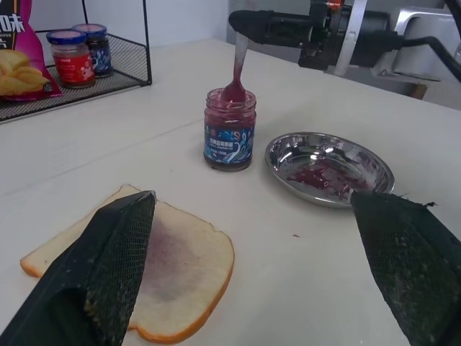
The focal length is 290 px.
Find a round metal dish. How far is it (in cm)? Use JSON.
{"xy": [320, 167], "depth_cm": 34.1}
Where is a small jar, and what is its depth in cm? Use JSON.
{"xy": [229, 120], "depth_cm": 29.3}
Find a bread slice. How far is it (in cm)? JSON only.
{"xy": [189, 262], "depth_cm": 21.2}
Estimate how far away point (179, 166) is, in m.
0.327
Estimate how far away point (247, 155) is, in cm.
32.4
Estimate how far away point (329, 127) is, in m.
0.439
